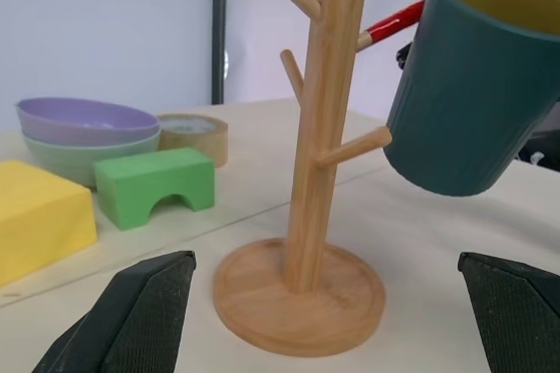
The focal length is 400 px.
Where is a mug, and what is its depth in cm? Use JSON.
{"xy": [490, 39], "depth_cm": 17.1}
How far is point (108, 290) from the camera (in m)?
0.07
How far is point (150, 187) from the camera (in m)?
0.35
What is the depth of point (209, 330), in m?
0.26
